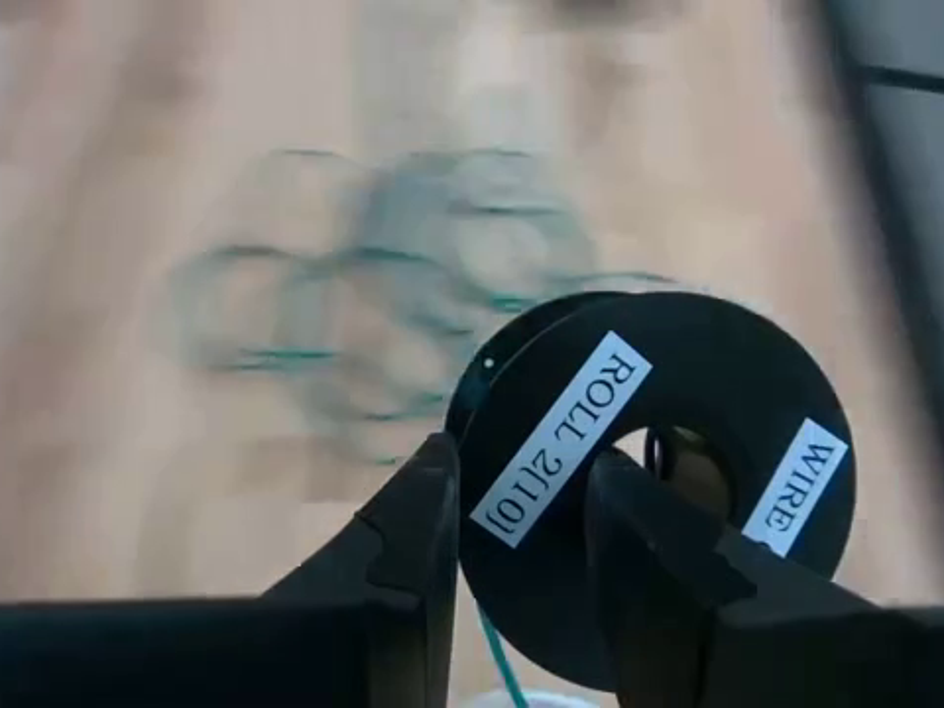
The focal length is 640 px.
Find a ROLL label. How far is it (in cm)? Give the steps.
Position in the image: (612, 372)
Opposite edges: (492, 532), (631, 349)
Size in pixels = sqrt((631 - 492)**2 + (532 - 349)**2) = 230 px
Real size ~ 3.7 cm
Distance = focal length * real size / size in pixels = 640 * 3.7 / 230 = 10.3 cm
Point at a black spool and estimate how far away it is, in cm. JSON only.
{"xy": [736, 384], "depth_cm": 10.7}
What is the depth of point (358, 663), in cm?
3.5
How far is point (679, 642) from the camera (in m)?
0.065
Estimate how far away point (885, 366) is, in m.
0.403
